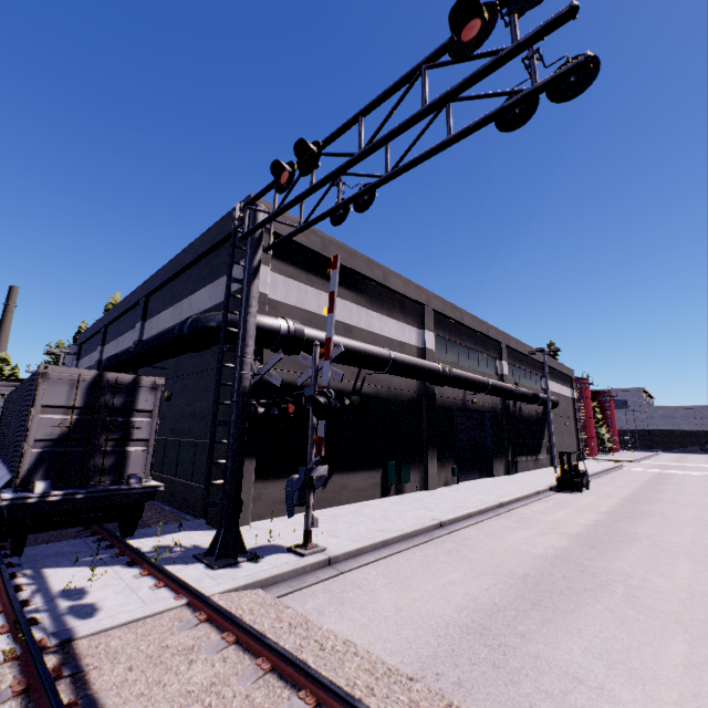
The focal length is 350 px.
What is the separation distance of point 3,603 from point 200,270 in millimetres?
12186

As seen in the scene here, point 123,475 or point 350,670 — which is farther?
point 123,475

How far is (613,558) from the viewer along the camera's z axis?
30.7ft

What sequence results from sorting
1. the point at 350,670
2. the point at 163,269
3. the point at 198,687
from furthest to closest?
the point at 163,269
the point at 350,670
the point at 198,687

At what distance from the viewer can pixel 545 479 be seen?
23.7 meters

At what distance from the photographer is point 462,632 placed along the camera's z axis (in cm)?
570

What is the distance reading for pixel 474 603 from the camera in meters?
6.68

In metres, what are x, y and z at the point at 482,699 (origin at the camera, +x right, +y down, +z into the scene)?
(1.55, 4.16, 4.26)

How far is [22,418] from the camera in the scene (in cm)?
884

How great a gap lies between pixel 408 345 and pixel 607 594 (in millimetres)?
12941

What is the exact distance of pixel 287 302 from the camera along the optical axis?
1326 cm

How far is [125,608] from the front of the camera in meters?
5.66

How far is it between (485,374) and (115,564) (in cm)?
2317

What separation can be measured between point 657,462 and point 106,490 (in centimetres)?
6020

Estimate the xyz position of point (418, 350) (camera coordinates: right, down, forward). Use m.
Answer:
(3.55, -0.21, 19.42)

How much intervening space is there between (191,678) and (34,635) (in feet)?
8.39

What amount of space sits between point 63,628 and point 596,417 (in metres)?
79.5

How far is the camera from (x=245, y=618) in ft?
18.1

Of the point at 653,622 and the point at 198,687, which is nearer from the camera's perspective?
the point at 198,687

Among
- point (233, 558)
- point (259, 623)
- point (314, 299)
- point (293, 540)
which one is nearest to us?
point (259, 623)

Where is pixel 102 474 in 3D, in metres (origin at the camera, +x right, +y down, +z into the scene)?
(-5.86, 2.79, 8.24)

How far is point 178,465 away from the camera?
537 inches

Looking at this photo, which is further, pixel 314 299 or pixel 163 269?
pixel 163 269
